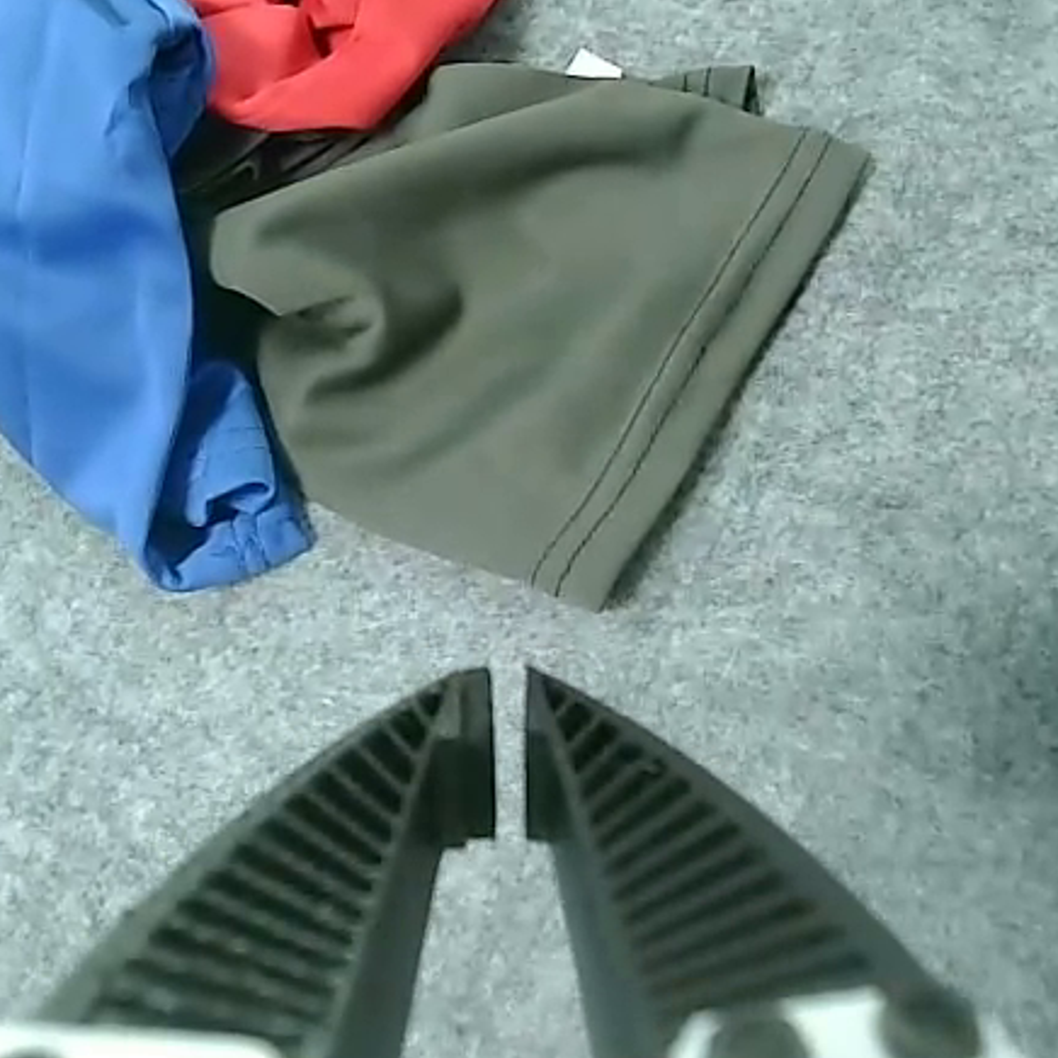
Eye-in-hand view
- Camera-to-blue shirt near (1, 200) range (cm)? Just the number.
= 27.7
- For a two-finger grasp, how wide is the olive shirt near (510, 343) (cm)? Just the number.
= 13.5
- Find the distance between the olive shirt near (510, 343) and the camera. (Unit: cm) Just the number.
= 29.3
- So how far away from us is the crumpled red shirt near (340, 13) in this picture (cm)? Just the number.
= 30.3
